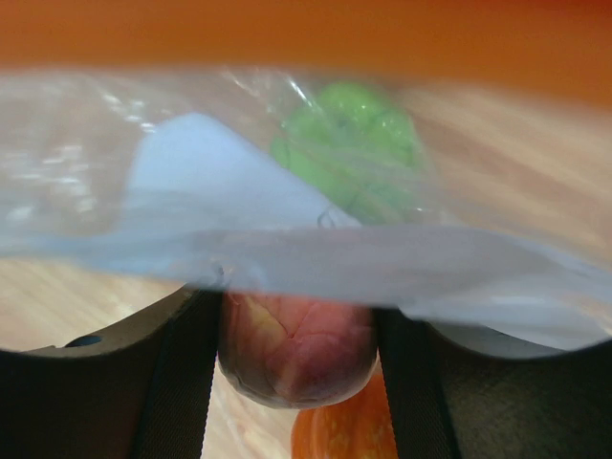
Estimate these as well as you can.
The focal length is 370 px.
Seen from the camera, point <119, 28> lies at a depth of 23.5 cm.
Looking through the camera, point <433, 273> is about 18.7 cm away.
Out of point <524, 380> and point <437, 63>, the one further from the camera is point <437, 63>.
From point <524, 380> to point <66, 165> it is 25.9 cm.
